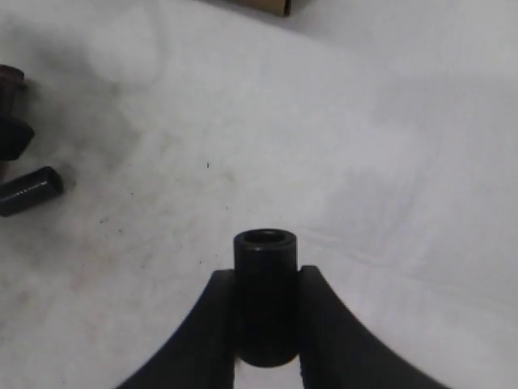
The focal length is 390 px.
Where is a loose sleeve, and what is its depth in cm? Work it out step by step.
Pixel: (28, 190)
Endpoints: (22, 176), (34, 206)
Apparent size = √((34 − 22)² + (206 − 176)²) = 32 px
Actual size ≈ 1.6 cm
Distance from the camera = focal length × actual size ÷ apparent size = 390 × 1.6 ÷ 32 = 19.5 cm
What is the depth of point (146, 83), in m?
0.21
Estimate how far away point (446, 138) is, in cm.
21.0
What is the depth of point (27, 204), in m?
0.20
